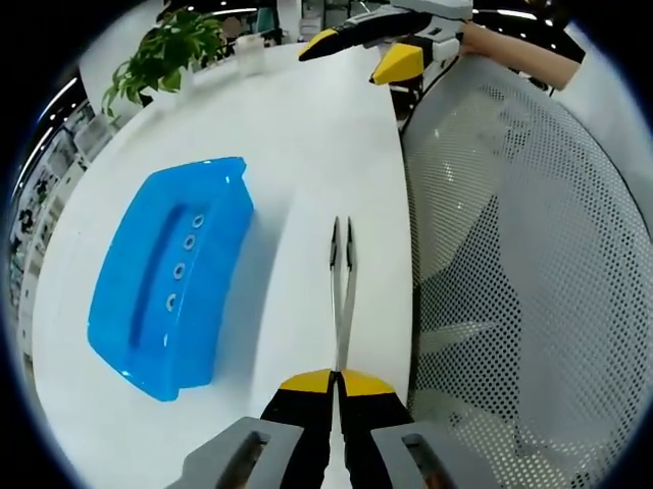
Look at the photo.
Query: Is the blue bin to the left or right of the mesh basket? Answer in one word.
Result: Left
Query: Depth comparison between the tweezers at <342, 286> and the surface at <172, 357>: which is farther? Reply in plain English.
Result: It would be the tweezers at <342, 286>.
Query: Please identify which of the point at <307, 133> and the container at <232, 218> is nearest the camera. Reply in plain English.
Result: The container.
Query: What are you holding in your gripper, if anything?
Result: A pair of metal tweezers
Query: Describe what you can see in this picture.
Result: A gripper with yellow-and-black fingers reaches over a white table with a blue plastic bin on it, beside a large grey mesh basket, with a second gripper and a leafy green plant farther back.
